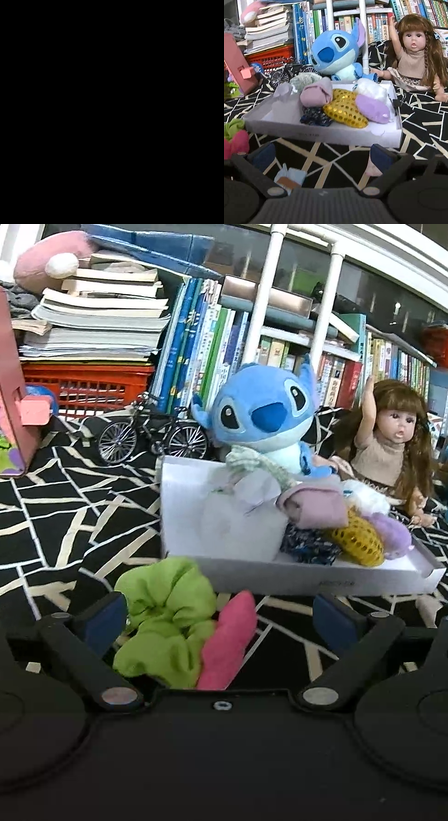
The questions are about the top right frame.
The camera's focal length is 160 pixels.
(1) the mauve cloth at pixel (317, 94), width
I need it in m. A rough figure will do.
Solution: That'd be about 0.06 metres.
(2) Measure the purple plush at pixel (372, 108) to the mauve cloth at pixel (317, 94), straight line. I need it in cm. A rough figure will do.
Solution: That's roughly 10 centimetres.
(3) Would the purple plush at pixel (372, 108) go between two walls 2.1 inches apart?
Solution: yes
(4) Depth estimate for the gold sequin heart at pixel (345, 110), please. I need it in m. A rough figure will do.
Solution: The gold sequin heart at pixel (345, 110) sits about 0.27 metres away.
